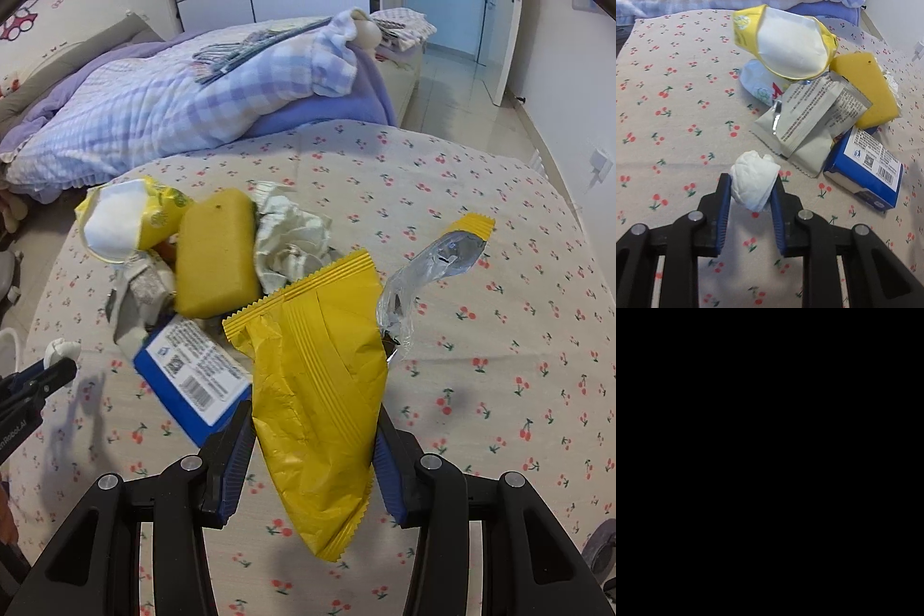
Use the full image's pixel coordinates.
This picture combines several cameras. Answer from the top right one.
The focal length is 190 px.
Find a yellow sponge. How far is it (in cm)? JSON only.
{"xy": [868, 90], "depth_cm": 17.3}
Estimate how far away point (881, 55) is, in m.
0.339
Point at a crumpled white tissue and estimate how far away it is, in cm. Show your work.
Position in the image: (754, 181)
Edges: (741, 204), (760, 156)
Apparent size = sqrt((760 - 741)**2 + (204 - 156)**2) = 52 px
Real size ~ 3.3 cm
Distance from the camera = focal length * real size / apparent size = 190 * 3.3 / 52 = 12.1 cm
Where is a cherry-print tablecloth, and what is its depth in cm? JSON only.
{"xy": [658, 111], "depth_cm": 18.5}
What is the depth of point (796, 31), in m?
0.160
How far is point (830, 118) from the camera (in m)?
0.161
